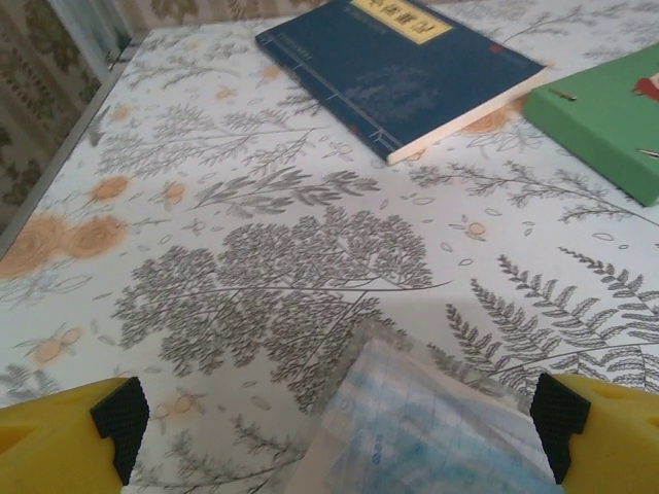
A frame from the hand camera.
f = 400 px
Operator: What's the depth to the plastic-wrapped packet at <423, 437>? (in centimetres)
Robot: 14.6
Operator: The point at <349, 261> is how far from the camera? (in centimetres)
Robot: 20.0
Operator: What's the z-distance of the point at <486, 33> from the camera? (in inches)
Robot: 12.2
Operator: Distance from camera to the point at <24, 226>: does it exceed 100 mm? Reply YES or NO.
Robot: YES
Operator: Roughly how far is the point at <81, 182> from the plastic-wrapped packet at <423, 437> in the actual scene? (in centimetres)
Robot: 25.3
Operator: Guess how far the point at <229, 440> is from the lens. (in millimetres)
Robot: 156
